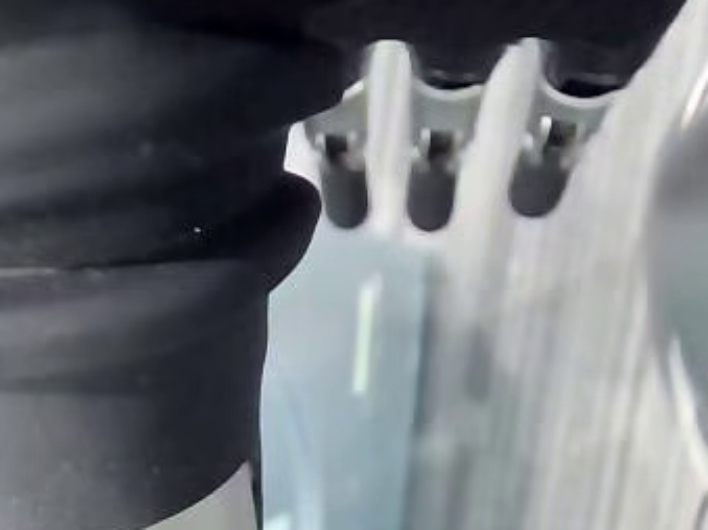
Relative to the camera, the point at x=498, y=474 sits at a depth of 64 centimeters.
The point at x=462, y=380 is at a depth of 67 centimeters.
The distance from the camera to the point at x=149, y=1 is 4 centimeters.
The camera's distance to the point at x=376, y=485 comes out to 62 centimeters.
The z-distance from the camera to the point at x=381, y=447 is 62 centimeters.
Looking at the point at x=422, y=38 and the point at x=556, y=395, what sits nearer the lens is the point at x=422, y=38.
